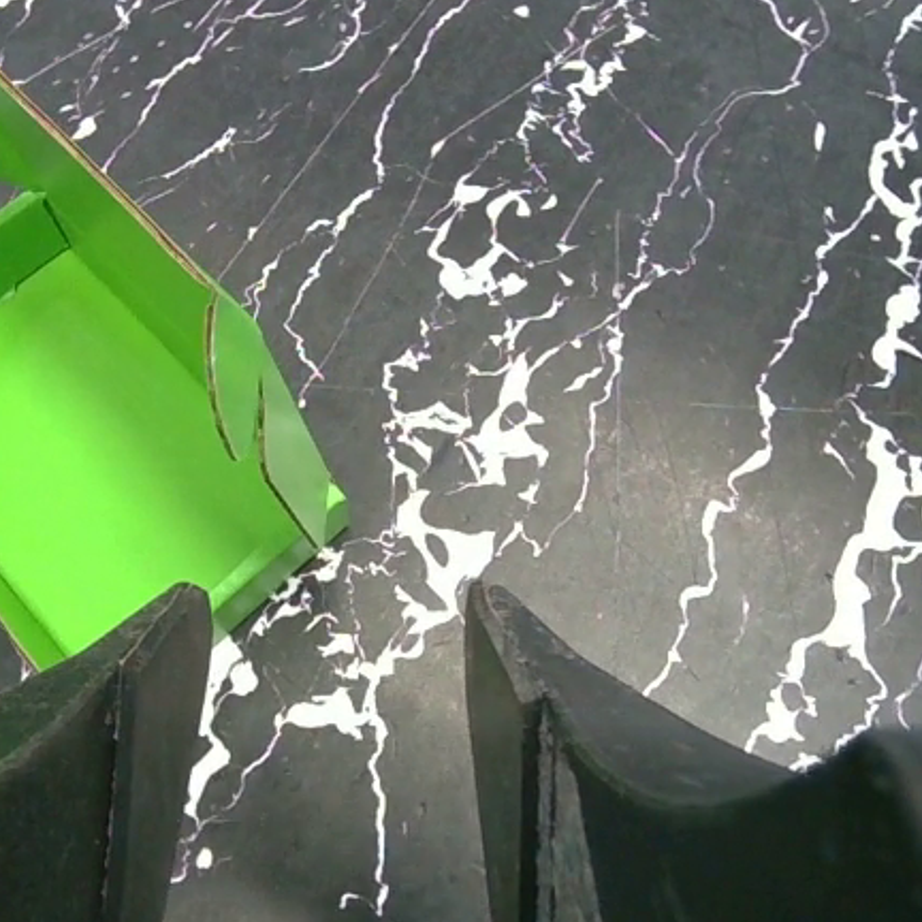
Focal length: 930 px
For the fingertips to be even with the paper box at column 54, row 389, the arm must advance 11 cm.
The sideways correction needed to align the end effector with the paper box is 8 cm left.
